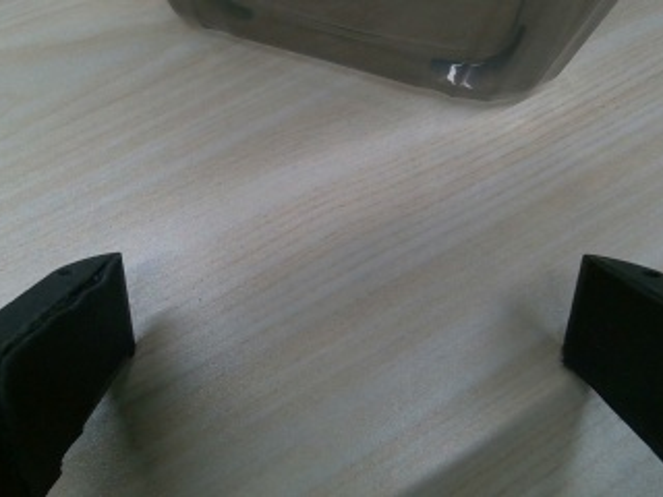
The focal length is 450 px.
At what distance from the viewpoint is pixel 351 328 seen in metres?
0.106

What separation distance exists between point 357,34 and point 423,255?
7.6 cm

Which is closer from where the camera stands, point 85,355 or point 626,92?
point 85,355

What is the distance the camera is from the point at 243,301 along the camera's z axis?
107 mm

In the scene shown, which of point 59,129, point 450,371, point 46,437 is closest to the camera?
point 46,437

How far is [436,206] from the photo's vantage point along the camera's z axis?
12.1 centimetres

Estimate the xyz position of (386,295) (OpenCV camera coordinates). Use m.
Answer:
(0.013, 0.011, 0.110)

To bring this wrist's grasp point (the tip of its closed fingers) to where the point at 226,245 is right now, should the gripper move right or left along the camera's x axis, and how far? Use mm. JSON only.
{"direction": "left", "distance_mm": 30}

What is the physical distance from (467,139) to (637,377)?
7.6cm

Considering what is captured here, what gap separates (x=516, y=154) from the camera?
0.129 metres

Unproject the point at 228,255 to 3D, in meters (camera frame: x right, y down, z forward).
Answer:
(-0.026, 0.002, 0.112)

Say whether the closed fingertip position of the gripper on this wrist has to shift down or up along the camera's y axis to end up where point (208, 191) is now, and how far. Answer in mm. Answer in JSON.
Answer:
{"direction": "up", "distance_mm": 23}

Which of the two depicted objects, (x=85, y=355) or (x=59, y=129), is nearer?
(x=85, y=355)

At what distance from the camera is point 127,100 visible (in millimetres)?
131

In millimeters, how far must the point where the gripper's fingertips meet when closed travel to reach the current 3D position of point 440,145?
48

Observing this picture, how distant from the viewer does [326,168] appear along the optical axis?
0.406ft

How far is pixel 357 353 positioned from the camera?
0.341 feet

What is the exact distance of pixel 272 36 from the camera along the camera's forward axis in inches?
5.61

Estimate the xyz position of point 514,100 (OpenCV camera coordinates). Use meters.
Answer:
(0.054, -0.044, 0.137)

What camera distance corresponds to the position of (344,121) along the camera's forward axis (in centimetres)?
13.1

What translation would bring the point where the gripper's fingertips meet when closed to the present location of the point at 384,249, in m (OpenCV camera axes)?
(0.010, -0.007, 0.001)

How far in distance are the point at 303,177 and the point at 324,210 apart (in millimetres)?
12

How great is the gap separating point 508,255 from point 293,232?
0.180 feet

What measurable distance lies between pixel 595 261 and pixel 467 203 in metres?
0.042

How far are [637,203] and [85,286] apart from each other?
0.134 m

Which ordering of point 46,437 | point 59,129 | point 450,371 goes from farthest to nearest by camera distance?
point 59,129, point 450,371, point 46,437
